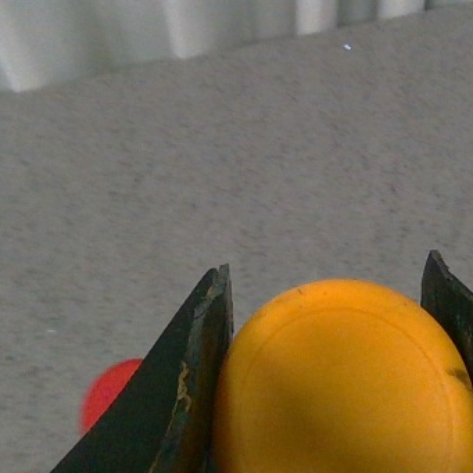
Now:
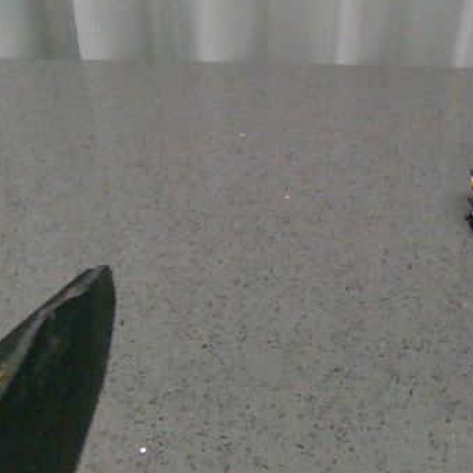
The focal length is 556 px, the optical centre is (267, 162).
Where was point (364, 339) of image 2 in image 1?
out of view
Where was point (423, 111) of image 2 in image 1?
[115, 179]
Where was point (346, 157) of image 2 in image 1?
out of view
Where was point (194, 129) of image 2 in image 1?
out of view
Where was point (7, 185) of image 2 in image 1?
out of view
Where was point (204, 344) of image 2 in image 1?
out of view
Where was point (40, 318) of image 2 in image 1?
on the gripper
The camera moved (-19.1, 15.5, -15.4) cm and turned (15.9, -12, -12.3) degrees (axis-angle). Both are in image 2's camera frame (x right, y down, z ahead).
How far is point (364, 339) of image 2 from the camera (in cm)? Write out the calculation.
Match in image 1: out of view, so can't triangulate
Depth ~ 28.8 cm
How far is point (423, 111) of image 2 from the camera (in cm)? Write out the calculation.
Match in image 1: (115, 179)
Lens distortion: small
Corrected for the turn = (115, 179) rotated by (-15.9, 12, 12.3) degrees = (214, 313)
Parallax in x = 214 - 423 = -209 px
Pixels from centre = 214 - 267 = -53 px
Depth = (focal length * move right - pixels from centre * move ahead) / parallax = (556 * (-19.1) - (-53) * (-15.4)) / (-209) = (-10619.6 - 816.2) / (-209) = -11435.8 / (-209) = 54.7 cm
